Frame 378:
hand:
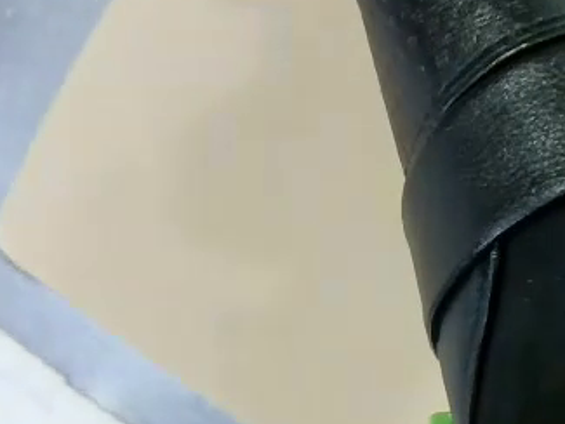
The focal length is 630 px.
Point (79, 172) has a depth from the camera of 40.9 cm.
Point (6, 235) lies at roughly 43.1 cm from the camera.
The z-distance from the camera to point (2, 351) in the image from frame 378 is 157.2 cm.
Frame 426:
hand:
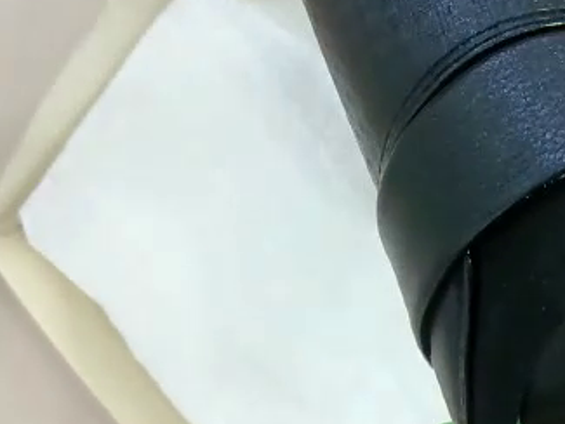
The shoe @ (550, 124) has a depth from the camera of 8.6 cm.
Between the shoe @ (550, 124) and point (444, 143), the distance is 1.8 cm.
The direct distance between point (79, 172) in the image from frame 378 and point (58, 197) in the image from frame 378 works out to 2.4 cm.
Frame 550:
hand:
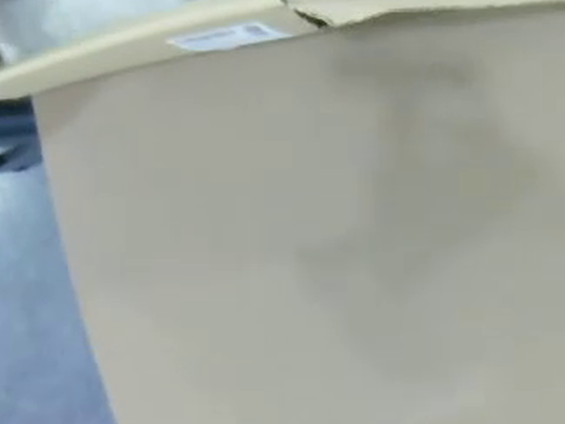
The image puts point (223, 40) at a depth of 33.3 cm.
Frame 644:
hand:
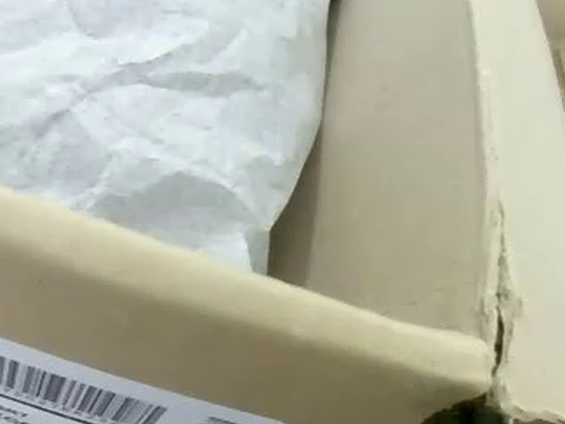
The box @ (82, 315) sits 6.5 cm from the camera.
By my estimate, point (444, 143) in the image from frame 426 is 9.8 cm from the camera.
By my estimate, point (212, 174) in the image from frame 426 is 30.3 cm from the camera.
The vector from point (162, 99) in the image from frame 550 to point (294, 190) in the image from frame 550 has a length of 10.8 cm.
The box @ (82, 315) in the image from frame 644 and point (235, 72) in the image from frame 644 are 8.1 cm apart.
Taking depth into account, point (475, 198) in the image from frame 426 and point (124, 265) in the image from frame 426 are 32.2 cm apart.
